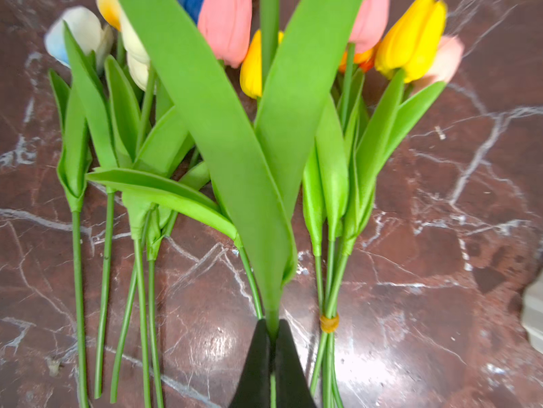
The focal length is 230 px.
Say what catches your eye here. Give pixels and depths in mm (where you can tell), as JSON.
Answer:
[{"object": "amber band", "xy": [329, 322]}, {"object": "single green stem", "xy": [273, 318], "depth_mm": 84}]

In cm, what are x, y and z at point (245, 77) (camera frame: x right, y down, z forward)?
(-1.9, -8.6, 16.7)

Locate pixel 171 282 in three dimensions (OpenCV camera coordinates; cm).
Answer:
(-8.9, 6.5, 20.5)

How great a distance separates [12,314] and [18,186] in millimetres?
108

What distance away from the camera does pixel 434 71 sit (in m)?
0.160

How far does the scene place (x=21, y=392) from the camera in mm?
213

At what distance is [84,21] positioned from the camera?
16.5 centimetres

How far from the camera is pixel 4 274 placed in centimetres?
20.6

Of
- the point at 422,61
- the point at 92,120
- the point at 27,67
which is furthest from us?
the point at 27,67

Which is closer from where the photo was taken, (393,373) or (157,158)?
(157,158)

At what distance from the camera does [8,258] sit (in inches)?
8.09

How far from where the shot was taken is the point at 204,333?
0.678ft

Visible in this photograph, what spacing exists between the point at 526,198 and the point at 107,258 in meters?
0.367

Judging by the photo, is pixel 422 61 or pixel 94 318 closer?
pixel 422 61

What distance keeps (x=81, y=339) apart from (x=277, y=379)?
0.756ft

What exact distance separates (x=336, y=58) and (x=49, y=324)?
29.7 cm

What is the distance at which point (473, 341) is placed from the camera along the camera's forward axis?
20.4 cm

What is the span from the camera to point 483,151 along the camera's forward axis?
0.194 metres
